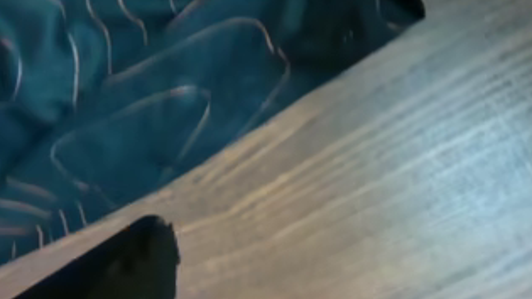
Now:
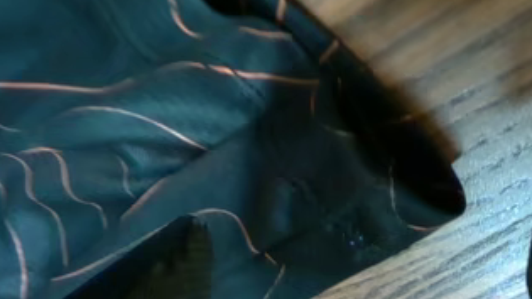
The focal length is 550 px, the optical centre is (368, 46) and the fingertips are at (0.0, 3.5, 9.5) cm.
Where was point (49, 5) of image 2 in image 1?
out of view
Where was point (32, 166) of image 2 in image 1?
out of view
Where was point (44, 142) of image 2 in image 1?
out of view
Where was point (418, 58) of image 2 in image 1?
out of view
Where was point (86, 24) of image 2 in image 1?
out of view
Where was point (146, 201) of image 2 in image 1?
[187, 14]
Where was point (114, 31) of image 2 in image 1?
out of view
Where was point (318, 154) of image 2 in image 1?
out of view
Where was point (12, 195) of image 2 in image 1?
[73, 13]
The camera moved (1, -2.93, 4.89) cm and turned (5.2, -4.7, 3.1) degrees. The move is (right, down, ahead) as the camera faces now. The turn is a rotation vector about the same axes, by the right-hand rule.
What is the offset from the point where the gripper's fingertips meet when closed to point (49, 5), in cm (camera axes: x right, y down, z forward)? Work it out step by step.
Match in image 1: out of view, so can't triangulate
Depth ≈ 10.9 cm
Right of the camera = (x - centre x) * depth / focal length = (49 - 368) * 10.9 / 550 = -6.3 cm
Down from the camera = (y - centre y) * depth / focal length = (5 - 46) * 10.9 / 550 = -0.8 cm
From the fingertips = (right, down, depth) - fingertips = (-6.3, -0.8, 10.9) - (0.0, 3.5, 9.5) = (-6.3, -4.3, 1.4) cm
Between the fingers? no
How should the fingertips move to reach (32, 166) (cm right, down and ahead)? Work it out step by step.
Match in image 1: out of view, so can't triangulate
Depth ≈ 13.9 cm
Right of the camera = (x - centre x) * depth / focal length = (32 - 368) * 13.9 / 550 = -8.5 cm
Down from the camera = (y - centre y) * depth / focal length = (166 - 46) * 13.9 / 550 = 3.0 cm
From the fingertips = (right, down, depth) - fingertips = (-8.5, 3.0, 13.9) - (0.0, 3.5, 9.5) = (-8.5, -0.5, 4.4) cm
Between the fingers? no
